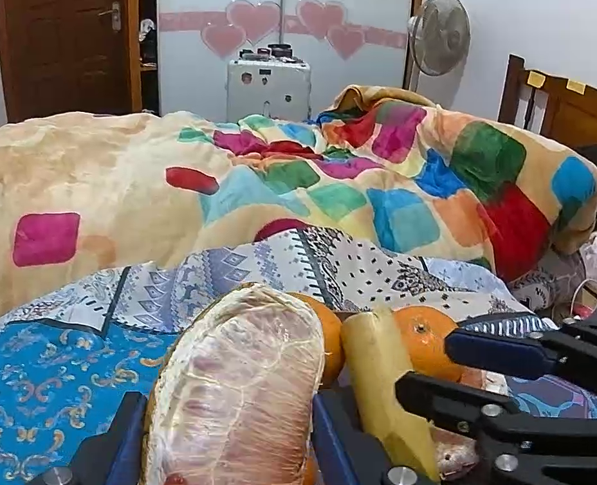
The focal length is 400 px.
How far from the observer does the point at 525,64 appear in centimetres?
137.6

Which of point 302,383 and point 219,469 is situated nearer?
point 219,469

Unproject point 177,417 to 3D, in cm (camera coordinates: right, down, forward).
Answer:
(-3.2, 4.7, 9.5)

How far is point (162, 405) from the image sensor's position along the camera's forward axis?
3.82 inches

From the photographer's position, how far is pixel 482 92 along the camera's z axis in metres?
1.67

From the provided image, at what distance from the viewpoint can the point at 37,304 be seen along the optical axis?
347 millimetres

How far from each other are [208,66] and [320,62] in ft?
1.91

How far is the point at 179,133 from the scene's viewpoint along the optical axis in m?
0.79

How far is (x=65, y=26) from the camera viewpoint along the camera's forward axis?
6.105 feet

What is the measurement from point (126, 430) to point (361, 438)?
6.0 cm

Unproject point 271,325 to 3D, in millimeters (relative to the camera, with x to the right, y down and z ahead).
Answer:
(-9, 27, 125)

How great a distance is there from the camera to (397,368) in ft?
0.61

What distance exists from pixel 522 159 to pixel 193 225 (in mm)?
575

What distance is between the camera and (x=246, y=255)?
43.3cm

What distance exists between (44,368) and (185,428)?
19.7cm

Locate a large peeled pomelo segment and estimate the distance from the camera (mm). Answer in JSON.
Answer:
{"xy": [237, 465], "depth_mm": 91}

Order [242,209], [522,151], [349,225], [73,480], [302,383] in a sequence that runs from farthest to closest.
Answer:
1. [522,151]
2. [349,225]
3. [242,209]
4. [302,383]
5. [73,480]

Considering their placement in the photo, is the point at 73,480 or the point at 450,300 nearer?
the point at 73,480
